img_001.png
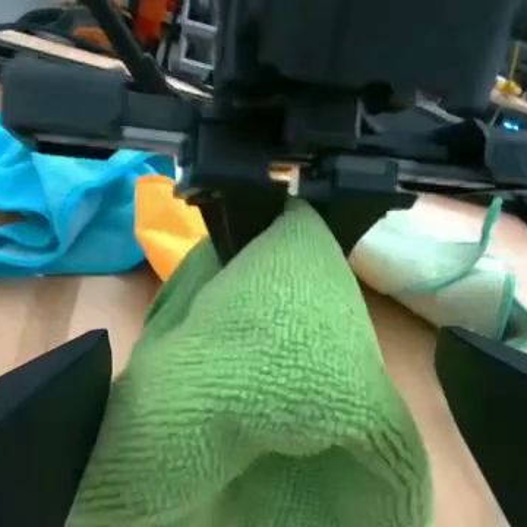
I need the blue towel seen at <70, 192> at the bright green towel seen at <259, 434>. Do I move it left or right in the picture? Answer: right
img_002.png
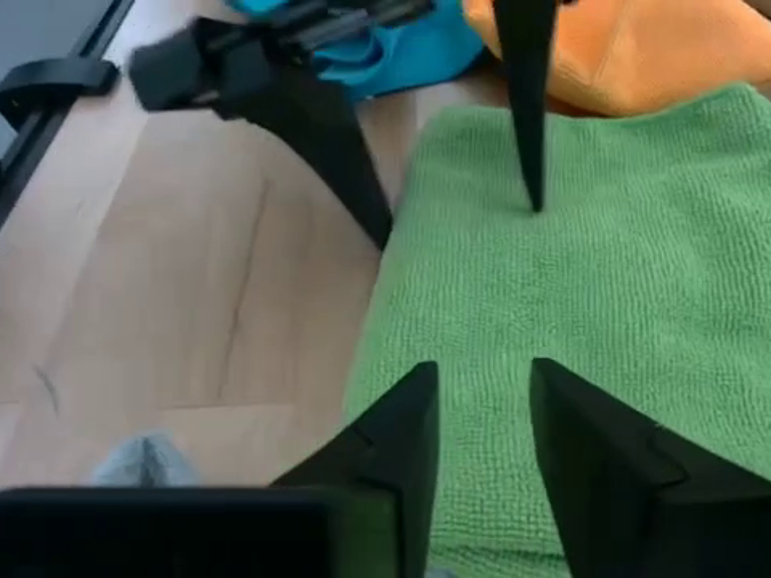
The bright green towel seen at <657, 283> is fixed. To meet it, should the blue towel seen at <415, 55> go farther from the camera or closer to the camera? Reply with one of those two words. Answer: closer
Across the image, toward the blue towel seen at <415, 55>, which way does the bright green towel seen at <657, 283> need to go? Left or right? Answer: left
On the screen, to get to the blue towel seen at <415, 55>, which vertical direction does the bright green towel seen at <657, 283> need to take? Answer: up
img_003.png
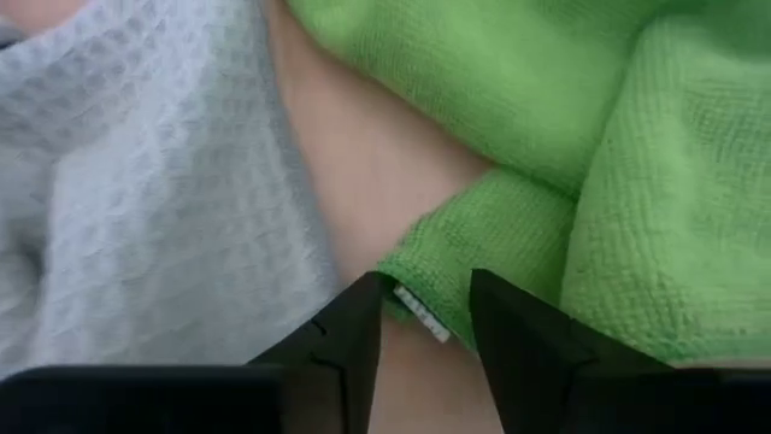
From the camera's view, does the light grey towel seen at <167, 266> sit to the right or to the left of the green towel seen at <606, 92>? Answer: left
